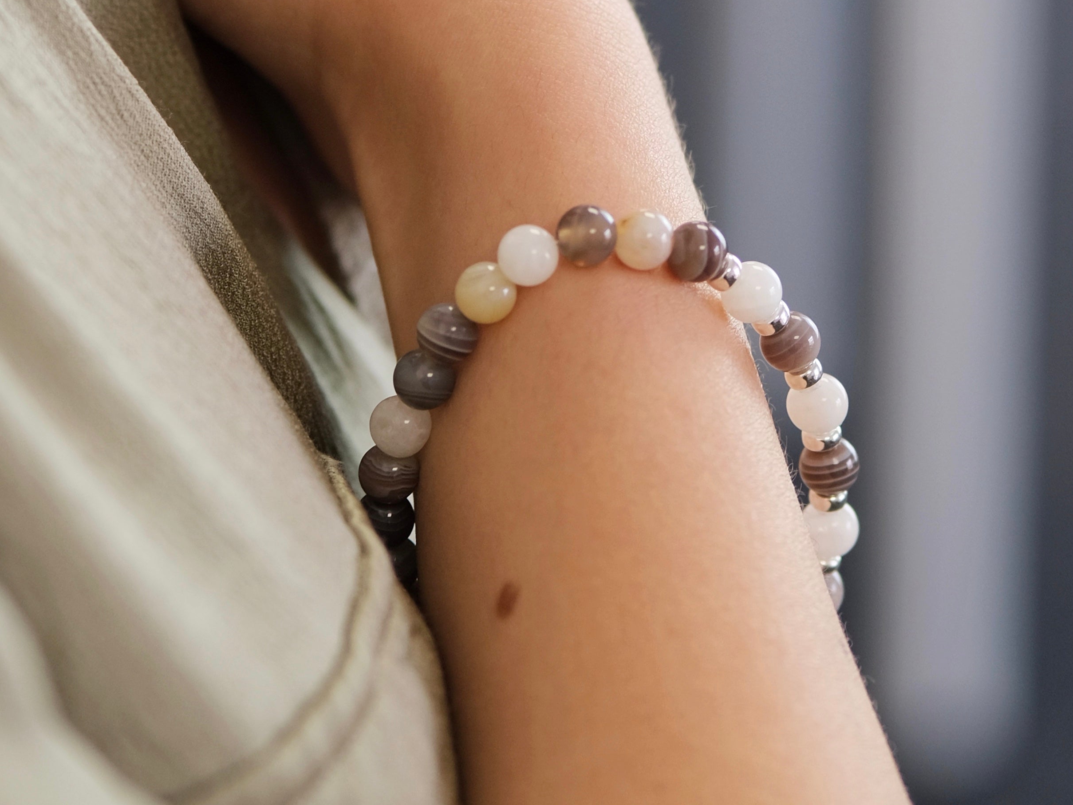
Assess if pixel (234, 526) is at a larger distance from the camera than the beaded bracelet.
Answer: no
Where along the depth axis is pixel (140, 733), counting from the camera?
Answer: 0.295 meters
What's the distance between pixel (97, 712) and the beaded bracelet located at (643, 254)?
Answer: 0.102 meters
